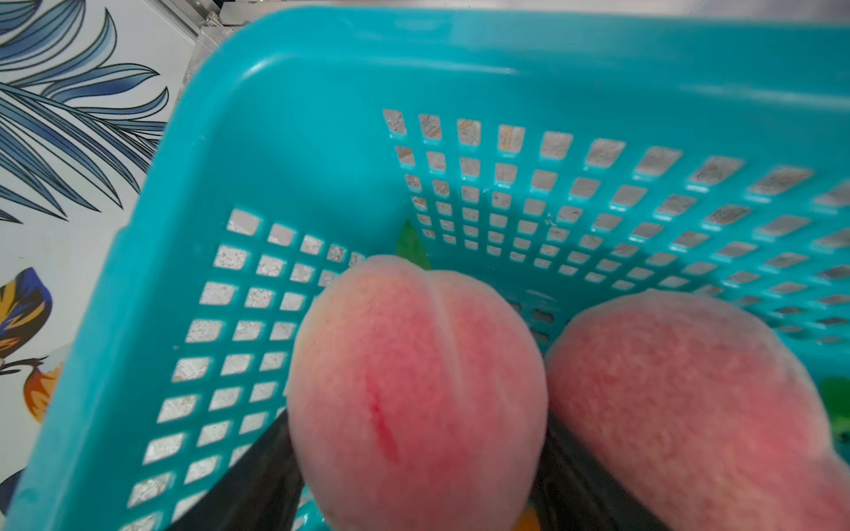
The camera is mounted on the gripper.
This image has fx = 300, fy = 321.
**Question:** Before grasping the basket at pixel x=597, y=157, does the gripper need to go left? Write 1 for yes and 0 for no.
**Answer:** 0

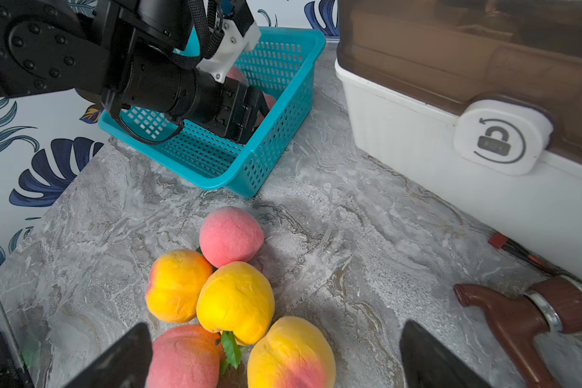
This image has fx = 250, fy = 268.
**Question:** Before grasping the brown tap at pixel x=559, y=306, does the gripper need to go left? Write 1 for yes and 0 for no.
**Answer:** 0

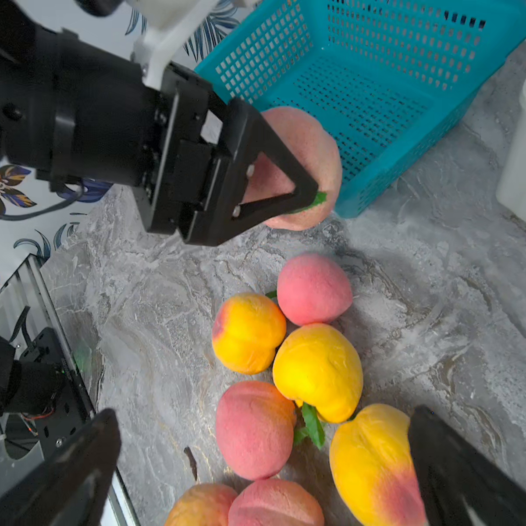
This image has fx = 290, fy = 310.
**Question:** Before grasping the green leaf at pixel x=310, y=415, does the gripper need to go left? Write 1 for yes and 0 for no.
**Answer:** 0

